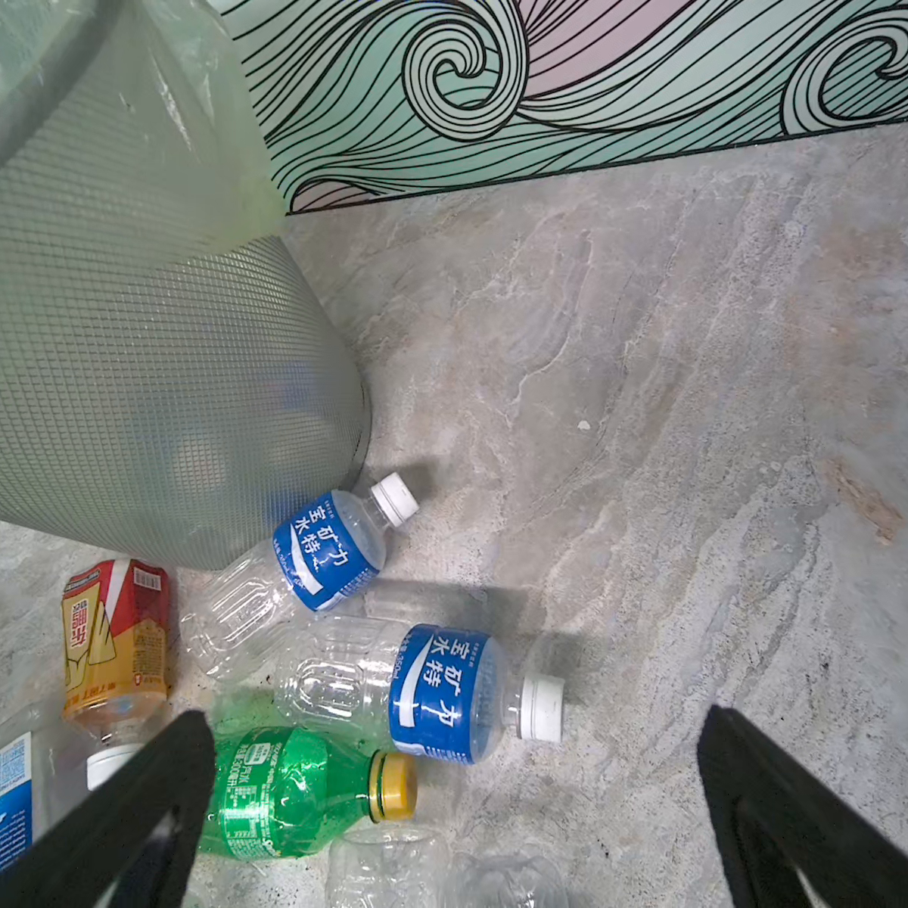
The TCP must translate sideways to align with the orange bottle at (116,638), by 0.221 metres to the left.
